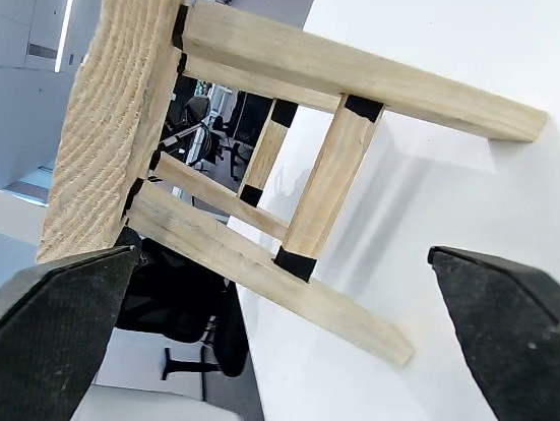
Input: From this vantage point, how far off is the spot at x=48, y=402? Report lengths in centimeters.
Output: 6.1
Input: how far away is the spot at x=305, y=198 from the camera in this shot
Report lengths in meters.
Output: 0.180
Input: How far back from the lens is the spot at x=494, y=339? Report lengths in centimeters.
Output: 6.7
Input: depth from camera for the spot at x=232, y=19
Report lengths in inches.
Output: 5.5
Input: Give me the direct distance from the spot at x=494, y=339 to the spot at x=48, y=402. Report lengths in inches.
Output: 3.8
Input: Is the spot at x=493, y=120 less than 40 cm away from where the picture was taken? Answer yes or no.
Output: yes
